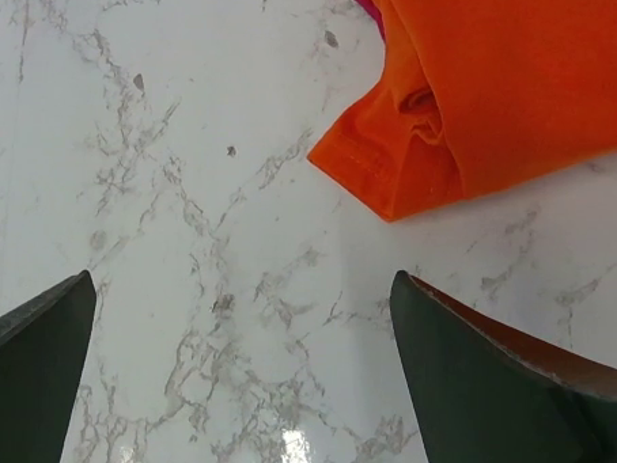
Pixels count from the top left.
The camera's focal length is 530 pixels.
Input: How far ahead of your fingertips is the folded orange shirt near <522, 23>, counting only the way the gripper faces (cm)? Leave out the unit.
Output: 8.3
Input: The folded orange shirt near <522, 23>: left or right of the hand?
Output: right
